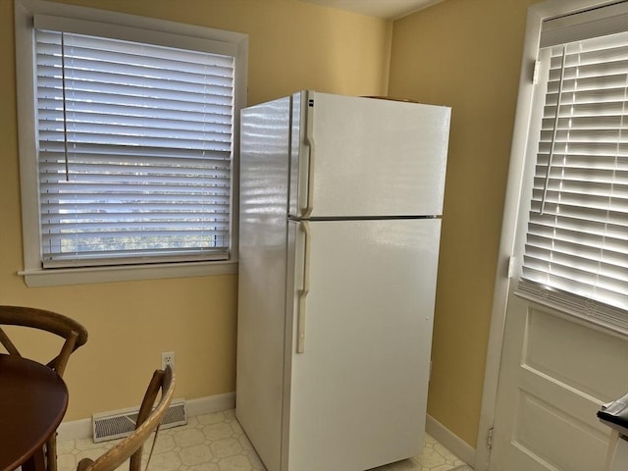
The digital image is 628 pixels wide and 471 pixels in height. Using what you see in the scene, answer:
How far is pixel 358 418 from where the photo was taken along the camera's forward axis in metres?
2.07

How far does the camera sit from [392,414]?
2.15m

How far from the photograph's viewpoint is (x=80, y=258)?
7.38 feet

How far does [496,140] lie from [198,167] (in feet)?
4.89

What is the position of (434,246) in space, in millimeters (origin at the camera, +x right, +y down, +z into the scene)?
(558, 52, 2143)

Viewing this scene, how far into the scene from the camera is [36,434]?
107 centimetres

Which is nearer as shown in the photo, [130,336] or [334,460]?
[334,460]

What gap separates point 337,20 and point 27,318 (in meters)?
2.16

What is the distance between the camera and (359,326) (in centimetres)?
200

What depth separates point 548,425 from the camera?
1.94m

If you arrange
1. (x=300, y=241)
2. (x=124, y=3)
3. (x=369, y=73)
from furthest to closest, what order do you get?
1. (x=369, y=73)
2. (x=124, y=3)
3. (x=300, y=241)

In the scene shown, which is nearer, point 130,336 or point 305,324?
point 305,324

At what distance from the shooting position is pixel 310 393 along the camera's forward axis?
1941 millimetres

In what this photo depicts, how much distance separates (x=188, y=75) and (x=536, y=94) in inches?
64.3

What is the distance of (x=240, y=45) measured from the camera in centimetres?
242

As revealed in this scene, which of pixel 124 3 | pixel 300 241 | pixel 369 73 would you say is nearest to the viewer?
pixel 300 241

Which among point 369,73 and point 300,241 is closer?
point 300,241

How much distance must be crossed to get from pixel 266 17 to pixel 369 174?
1171 mm

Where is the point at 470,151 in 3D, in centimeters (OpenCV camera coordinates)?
(77, -41, 227)

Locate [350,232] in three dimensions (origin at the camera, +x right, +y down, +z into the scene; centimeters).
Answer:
(15, -1, 191)

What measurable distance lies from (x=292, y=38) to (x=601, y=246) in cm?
184

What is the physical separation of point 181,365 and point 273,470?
81 cm

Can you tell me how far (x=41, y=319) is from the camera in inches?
65.1
